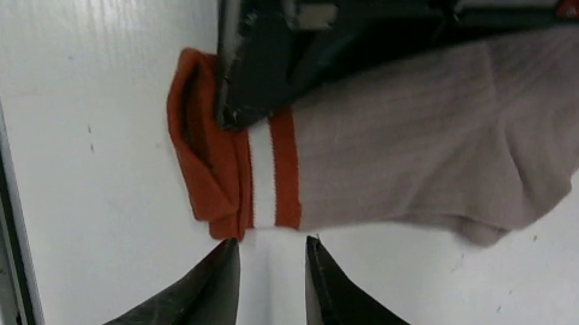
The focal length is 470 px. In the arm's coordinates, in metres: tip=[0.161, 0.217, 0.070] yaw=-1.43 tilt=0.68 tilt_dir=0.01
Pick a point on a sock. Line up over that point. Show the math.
Sock: pixel (465, 139)
Where the gripper would land: (262, 207)
Error right in the image ≈ 0.093 m
Error up in the image ≈ 0.028 m
Image right, in the arm's axes = (cos(yaw), sin(yaw)) = (cos(-1.43), sin(-1.43)) = (0.140, -0.990)
Image up, in the arm's axes = (-sin(yaw), cos(yaw)) = (0.990, 0.140)
Move = error right · image right + error up · image up = 0.093 · (0.140, -0.990) + 0.028 · (0.990, 0.140) = (0.041, -0.088) m
Goal = tip + move = (0.161, 0.217) + (0.041, -0.088) = (0.202, 0.129) m
Length of the move = √(0.041² + (-0.088)²) = 0.097 m
Lined up to begin with (within 0.02 m)? 0.097 ≥ 0.02, so no
